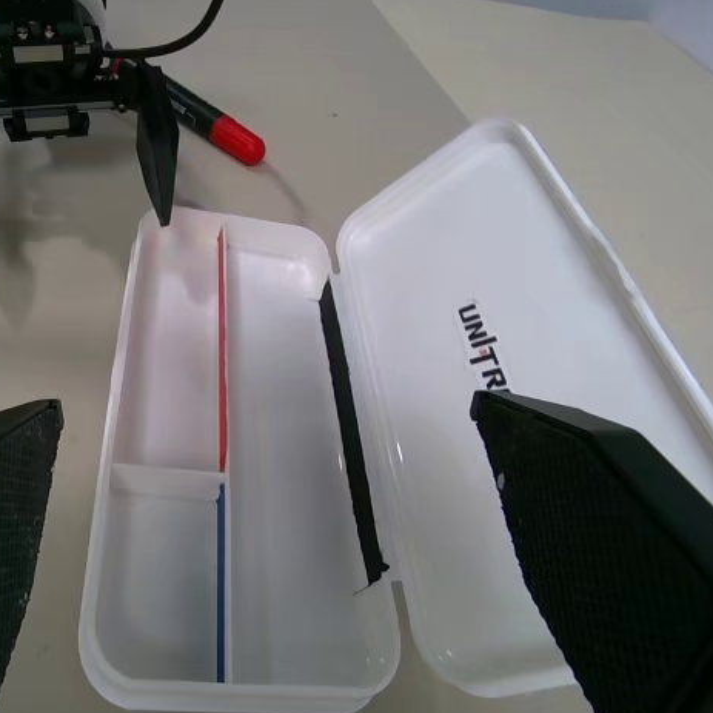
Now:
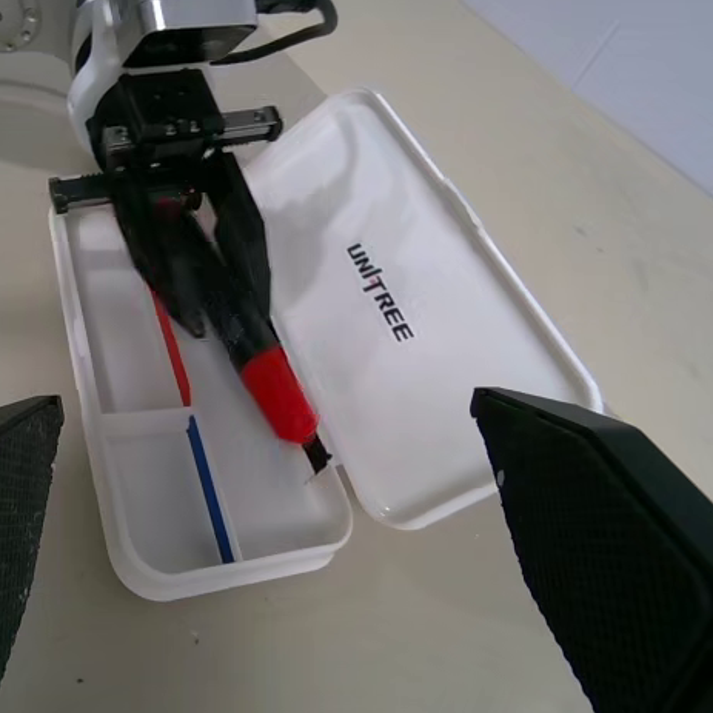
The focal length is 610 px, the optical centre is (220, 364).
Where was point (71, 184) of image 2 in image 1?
moved
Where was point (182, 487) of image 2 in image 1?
[193, 571]
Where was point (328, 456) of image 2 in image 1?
[384, 567]
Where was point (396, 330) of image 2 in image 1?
hidden
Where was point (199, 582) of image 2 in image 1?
[171, 699]
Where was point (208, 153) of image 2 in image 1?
moved
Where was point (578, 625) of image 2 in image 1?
on the gripper
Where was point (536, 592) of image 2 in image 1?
on the gripper
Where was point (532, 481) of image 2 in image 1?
on the gripper
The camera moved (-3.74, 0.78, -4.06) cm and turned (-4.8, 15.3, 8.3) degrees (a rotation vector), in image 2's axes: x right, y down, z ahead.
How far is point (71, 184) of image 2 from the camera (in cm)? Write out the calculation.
Match in image 1: it moved, so can't triangulate
Estimated depth ≈ 23.5 cm
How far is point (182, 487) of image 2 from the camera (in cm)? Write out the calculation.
Match in image 1: (193, 571)
Lens distortion: small
Corrected for the turn = (193, 571) rotated by (4.8, -15.3, -8.3) degrees = (55, 536)
Shift in x = 55 - 182 = -127 px
Pixels from centre = 55 - 220 = -165 px
Depth = (focal length · move right - pixels from centre · move ahead) / shift = (610 · (-3.74) - (-165) · (-4.06)) / (-127) = (-2281.4 - 669.9) / (-127) = -2951.3 / (-127) = 23.2 cm
